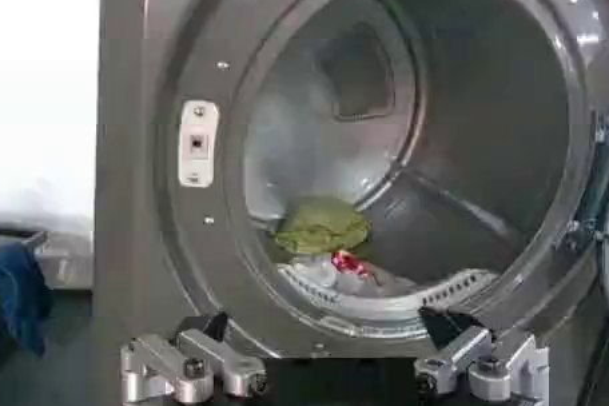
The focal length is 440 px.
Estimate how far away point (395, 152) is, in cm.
14.0
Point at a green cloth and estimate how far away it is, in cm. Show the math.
Pixel: (323, 227)
Opposite edges: (282, 226), (369, 226)
Span in the image = 369 - 282 = 87 px
Real span ~ 2.6 cm
Depth = focal length * real span / span in the image = 440 * 2.6 / 87 = 13.1 cm
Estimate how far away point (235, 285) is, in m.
0.061
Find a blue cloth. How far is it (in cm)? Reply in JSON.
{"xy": [10, 269], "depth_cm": 9.8}
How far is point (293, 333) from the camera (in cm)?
6.6
